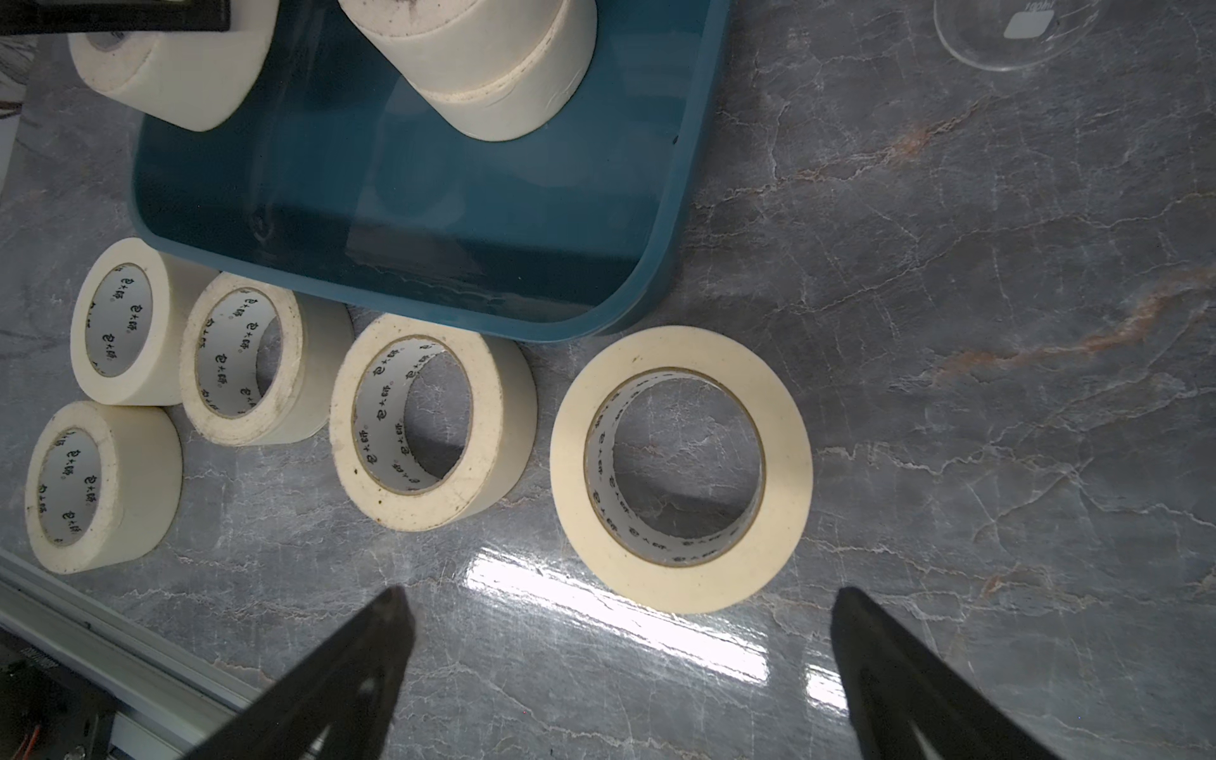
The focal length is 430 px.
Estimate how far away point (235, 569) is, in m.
0.312
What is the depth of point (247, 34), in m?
0.214
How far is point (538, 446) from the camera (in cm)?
24.6
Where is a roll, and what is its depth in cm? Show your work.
Location: (673, 574)
Edges: (551, 469), (812, 469)
Apparent span = 812 - 551 = 261 px
Actual span ~ 11.4 cm
Distance = focal length * actual span / apparent span = 430 * 11.4 / 261 = 18.8 cm
